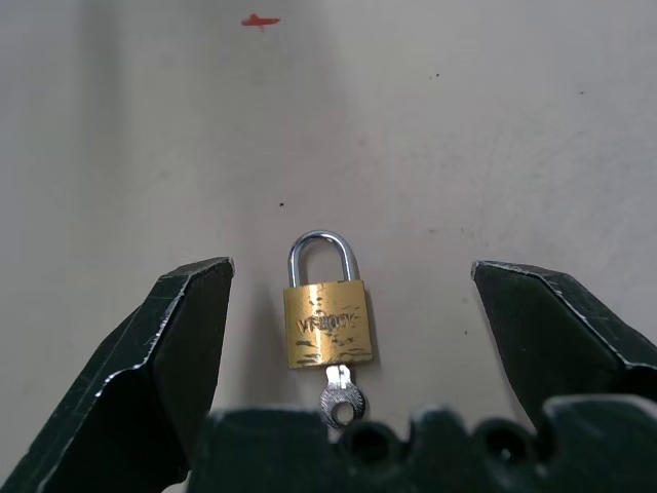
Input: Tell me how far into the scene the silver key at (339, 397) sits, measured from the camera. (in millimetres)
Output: around 100 millimetres
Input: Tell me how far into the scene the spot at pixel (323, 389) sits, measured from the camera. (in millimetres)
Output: around 104 millimetres
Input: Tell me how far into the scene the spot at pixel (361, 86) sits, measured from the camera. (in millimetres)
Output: around 139 millimetres
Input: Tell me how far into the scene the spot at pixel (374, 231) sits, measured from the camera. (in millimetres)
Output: around 117 millimetres
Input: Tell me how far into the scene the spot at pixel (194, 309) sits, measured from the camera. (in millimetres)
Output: around 74 millimetres
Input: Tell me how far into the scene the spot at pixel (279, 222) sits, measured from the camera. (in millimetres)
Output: around 121 millimetres
